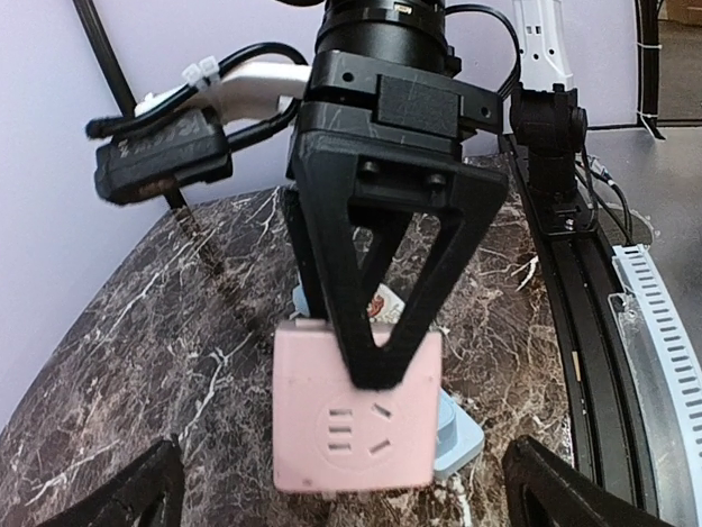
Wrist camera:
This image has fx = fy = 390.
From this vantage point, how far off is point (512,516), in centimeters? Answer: Point (512,516) has a depth from the camera of 8.3 centimeters.
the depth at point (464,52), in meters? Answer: From the lens, point (464,52) is about 0.556 meters away.
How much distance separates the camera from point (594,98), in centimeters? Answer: The distance between the lens and point (594,98) is 54.3 centimeters.
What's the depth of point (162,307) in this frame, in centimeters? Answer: Point (162,307) has a depth from the camera of 50.4 centimeters.
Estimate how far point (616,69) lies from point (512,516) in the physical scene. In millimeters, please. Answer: The actual distance between point (512,516) and point (616,69) is close to 707 millimeters.
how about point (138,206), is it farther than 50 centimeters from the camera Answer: Yes.
